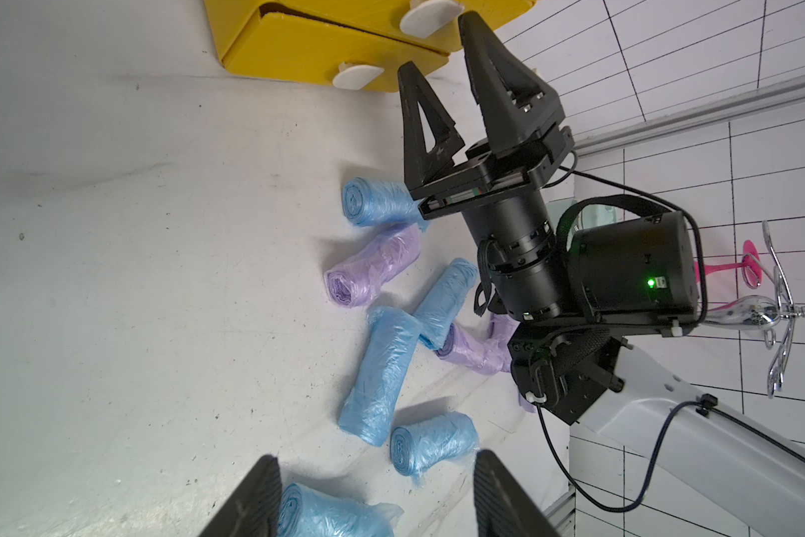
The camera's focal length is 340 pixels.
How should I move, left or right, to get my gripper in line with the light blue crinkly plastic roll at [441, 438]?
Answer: right
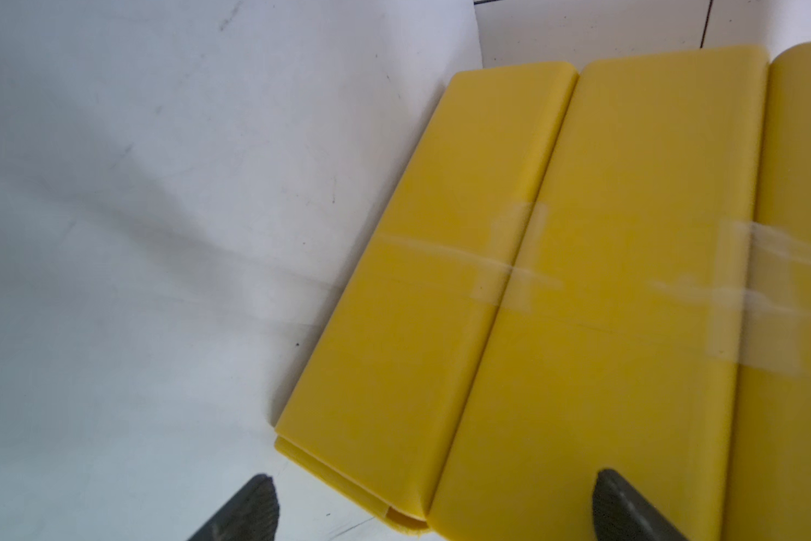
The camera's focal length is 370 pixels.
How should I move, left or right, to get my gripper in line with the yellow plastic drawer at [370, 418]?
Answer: left
